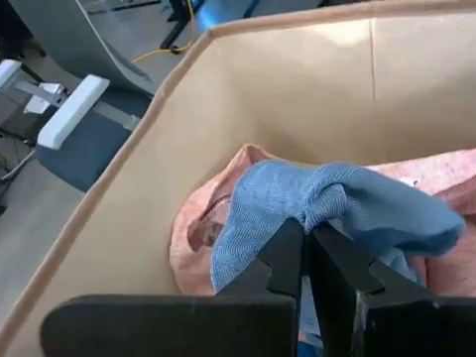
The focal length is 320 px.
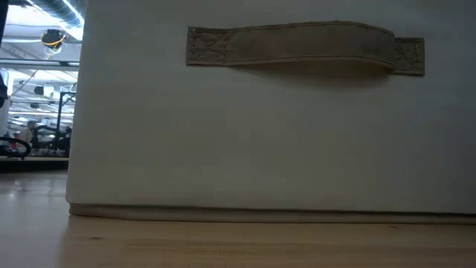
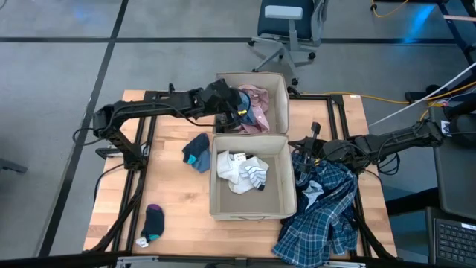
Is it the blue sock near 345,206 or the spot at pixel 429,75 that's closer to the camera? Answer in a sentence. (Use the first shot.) Comparing how far the blue sock near 345,206 and the spot at pixel 429,75 are from the camera, the nearer is the blue sock near 345,206.
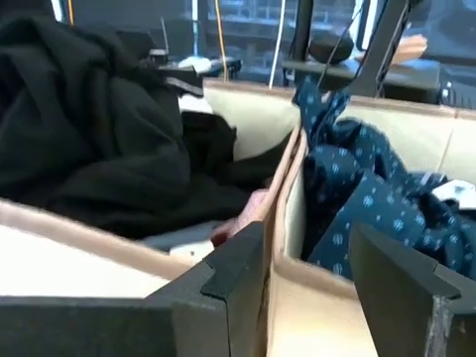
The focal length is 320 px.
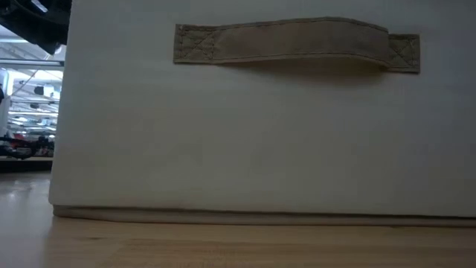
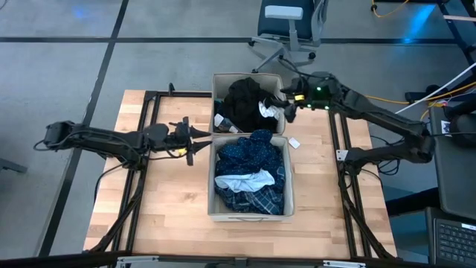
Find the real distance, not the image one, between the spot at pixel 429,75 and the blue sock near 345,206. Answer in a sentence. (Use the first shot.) The Euclidean distance from the spot at pixel 429,75 to the blue sock near 345,206 measures 18.6 centimeters.
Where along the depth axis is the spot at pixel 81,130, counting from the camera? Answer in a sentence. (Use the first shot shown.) From the look of it, the spot at pixel 81,130 is 123.9 centimeters from the camera.
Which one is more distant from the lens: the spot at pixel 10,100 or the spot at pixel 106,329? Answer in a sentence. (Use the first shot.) Comparing how far the spot at pixel 10,100 and the spot at pixel 106,329 are from the camera, the farther is the spot at pixel 10,100.
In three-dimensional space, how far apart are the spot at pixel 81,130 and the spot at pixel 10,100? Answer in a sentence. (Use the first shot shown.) The 3D distance between the spot at pixel 81,130 and the spot at pixel 10,100 comes to 227.2 centimeters.
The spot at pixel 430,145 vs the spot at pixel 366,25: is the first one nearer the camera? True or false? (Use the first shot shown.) false
